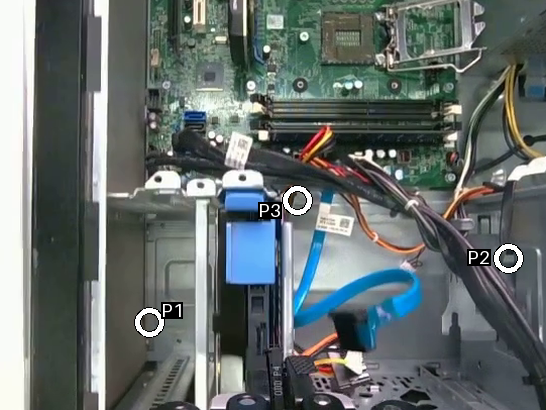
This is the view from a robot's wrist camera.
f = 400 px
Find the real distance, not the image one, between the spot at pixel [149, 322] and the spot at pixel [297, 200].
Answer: Roughly 15.5 cm in a straight line.
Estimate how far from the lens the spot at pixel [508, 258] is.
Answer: 25.8 cm, roughly.
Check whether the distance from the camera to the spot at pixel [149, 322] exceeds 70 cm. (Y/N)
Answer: N
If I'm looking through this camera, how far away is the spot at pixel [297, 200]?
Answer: 32.7 cm or so.
